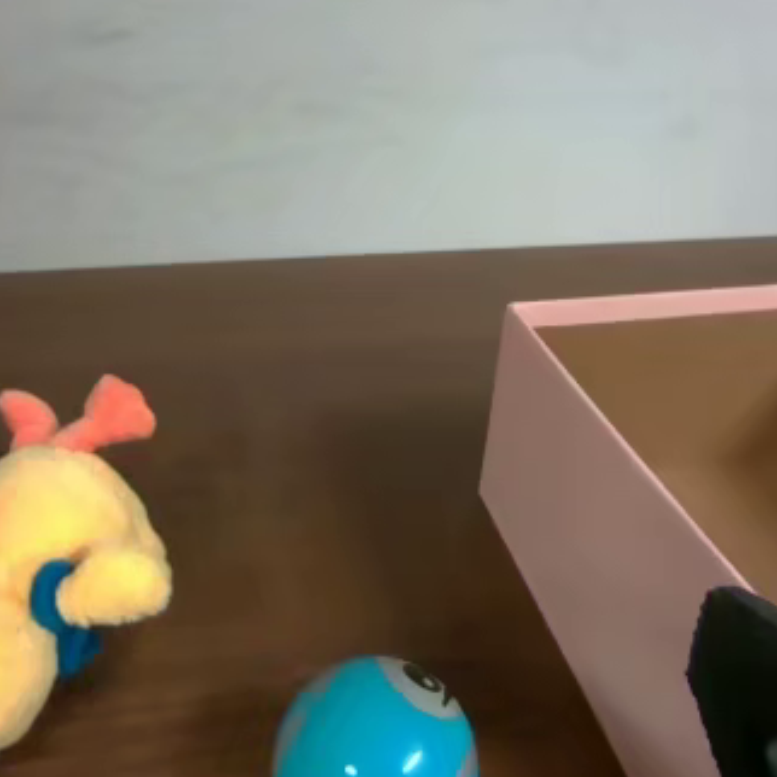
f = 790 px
**Question:** How should the jaws travel relative to themselves to get to the blue ball?
**Answer:** 0.013 m right, 0.108 m down and 0.072 m forward in the gripper frame.

**Question:** How far from the tips of my gripper is the yellow plush duck?
**Answer:** roughly 0.198 m

